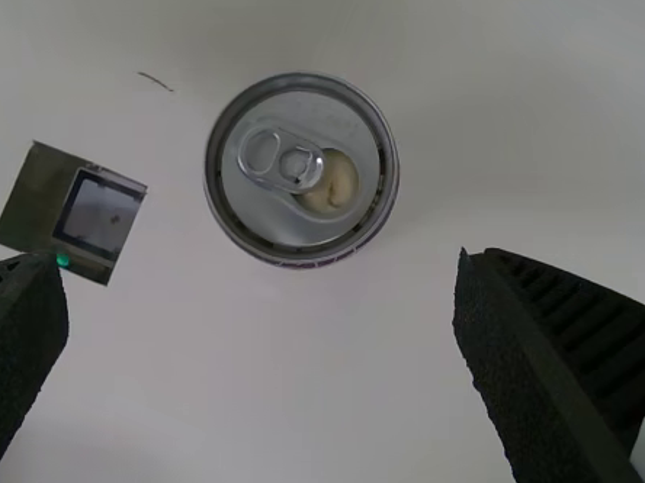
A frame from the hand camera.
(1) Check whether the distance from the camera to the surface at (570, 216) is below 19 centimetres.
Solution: No
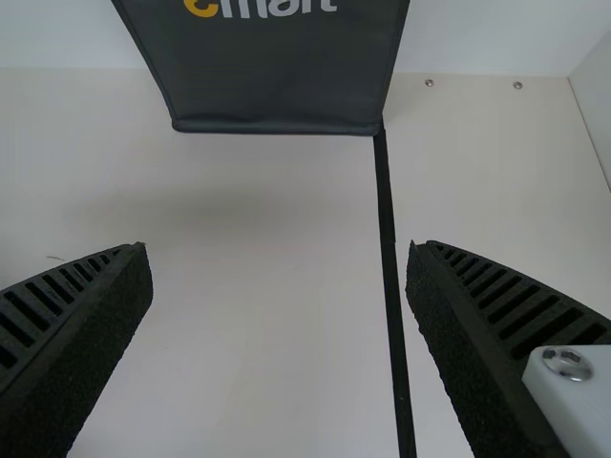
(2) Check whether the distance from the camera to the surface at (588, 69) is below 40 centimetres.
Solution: No
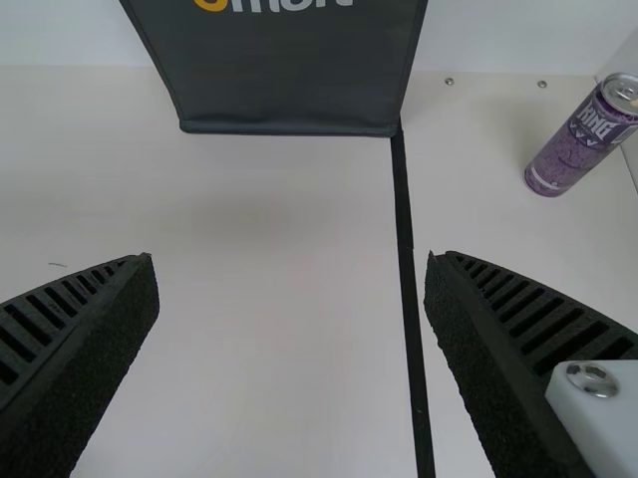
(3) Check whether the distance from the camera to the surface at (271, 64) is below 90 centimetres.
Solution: Yes
